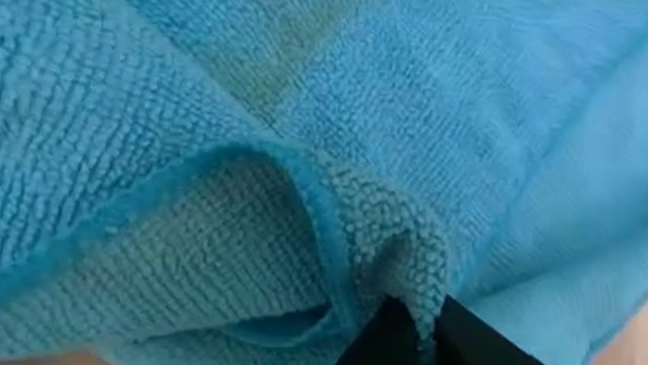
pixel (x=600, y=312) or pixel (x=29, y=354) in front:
Pixel (x=29, y=354)
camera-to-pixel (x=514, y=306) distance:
14.2 centimeters
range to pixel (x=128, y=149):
10.2 centimeters
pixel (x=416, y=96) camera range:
13.5 centimeters
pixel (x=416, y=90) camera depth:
13.5 centimeters
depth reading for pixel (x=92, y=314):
10.1 centimeters
